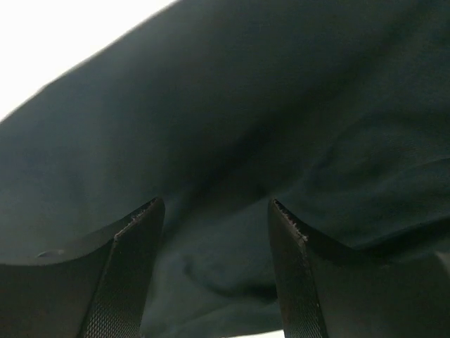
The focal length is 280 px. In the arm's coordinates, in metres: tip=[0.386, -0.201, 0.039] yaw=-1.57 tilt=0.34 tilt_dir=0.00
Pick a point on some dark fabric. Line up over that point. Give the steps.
Dark fabric: at (228, 105)
Spot straight below the gripper: (215, 182)
Gap right in the picture ≈ 0.008 m
Gap up in the picture ≈ 0.048 m
Picture right, in the arm's axes = (cos(yaw), sin(yaw)) = (cos(-1.57), sin(-1.57)) = (0.001, -1.000)
Picture up, in the arm's axes = (-sin(yaw), cos(yaw)) = (1.000, 0.001)
Move = gap right · picture right + gap up · picture up = 0.008 · (0.001, -1.000) + 0.048 · (1.000, 0.001) = (0.048, -0.008) m
Target = tip + move = (0.386, -0.201) + (0.048, -0.008) = (0.434, -0.209) m
Distance to move = √(0.048² + (-0.008)²) = 0.049 m
Lined up before moving (within 0.02 m)? 0.049 ≥ 0.02, so no
